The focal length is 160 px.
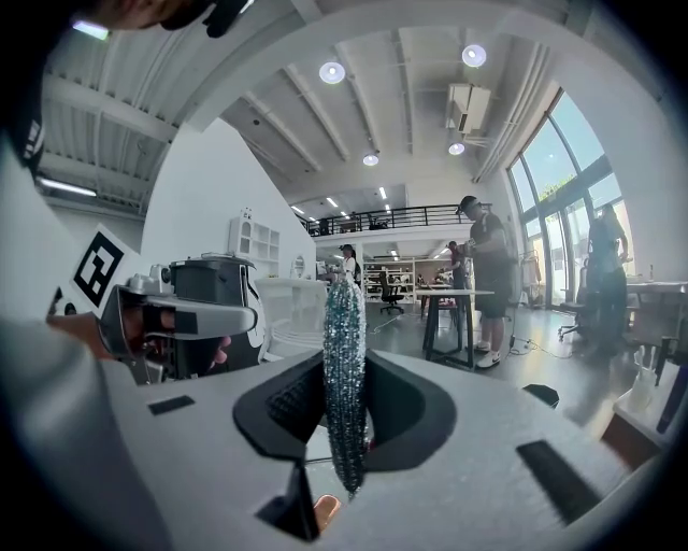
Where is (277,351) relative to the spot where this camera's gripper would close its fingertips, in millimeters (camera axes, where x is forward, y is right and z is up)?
(760, -406, -435)

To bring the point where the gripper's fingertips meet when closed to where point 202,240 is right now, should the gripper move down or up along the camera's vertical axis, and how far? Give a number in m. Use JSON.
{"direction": "up", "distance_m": 0.473}

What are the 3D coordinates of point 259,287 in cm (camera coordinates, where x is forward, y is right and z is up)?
(84.6, -49.3, -10.0)

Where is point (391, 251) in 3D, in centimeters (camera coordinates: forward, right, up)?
(579.8, 166.7, 70.0)

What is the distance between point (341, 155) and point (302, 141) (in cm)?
142.7

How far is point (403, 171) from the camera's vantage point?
4.932m

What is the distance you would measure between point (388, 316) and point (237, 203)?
3.919m

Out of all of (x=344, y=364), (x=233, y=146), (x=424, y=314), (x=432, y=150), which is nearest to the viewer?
(x=344, y=364)

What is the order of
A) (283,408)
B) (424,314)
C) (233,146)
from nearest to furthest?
(283,408) → (233,146) → (424,314)

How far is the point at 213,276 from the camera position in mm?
1006

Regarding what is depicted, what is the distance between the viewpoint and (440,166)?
4547mm

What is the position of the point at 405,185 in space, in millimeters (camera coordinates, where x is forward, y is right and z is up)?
(5043, 2053, 2937)

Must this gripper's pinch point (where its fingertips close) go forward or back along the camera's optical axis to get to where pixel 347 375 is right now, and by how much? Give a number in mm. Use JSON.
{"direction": "back", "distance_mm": 32}

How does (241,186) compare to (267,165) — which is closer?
(241,186)

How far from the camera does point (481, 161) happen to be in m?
3.725

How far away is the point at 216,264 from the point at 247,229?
5.896 ft

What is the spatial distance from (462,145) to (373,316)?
205.90 inches

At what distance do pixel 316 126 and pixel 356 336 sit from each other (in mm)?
5884

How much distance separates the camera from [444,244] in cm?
514.6

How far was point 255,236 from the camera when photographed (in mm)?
2694

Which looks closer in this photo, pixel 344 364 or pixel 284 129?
pixel 344 364

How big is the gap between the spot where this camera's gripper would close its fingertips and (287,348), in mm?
916

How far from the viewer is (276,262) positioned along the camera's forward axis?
3.188m

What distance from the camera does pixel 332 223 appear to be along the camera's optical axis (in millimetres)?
6401

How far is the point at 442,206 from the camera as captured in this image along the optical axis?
15.643ft

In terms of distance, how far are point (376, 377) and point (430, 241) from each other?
599.9 centimetres

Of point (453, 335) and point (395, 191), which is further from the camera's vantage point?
point (395, 191)
